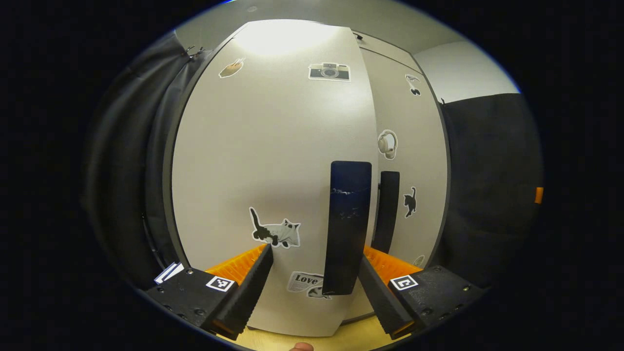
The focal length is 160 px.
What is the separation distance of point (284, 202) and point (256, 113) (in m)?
0.099

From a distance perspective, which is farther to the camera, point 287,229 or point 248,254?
point 287,229

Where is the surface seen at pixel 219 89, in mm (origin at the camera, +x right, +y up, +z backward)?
(-109, 120, -133)

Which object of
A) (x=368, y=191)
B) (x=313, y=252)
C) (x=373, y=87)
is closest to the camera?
(x=368, y=191)

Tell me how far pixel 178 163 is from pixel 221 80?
12.7cm

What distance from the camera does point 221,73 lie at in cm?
13.3

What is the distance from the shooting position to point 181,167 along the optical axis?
5.22 inches

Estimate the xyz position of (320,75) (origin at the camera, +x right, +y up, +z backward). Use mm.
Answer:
(9, 124, -132)

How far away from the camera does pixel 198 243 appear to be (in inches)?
5.22

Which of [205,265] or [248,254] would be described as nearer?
[248,254]

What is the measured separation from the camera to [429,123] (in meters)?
0.216

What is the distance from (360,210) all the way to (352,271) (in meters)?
0.061

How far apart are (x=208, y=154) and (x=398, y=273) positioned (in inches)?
7.84

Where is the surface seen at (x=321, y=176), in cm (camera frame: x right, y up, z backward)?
(0.9, 0.2, -13.2)

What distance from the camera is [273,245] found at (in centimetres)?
13.2

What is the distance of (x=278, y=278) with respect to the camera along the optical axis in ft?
0.432

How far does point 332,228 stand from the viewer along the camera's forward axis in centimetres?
10.5

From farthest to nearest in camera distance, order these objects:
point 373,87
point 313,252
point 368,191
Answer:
point 373,87 → point 313,252 → point 368,191

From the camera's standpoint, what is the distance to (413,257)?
0.692 ft

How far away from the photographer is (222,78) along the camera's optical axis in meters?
0.133

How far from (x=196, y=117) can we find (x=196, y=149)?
0.046m

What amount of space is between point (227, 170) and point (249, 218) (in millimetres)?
54

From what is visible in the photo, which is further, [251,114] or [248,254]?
[251,114]
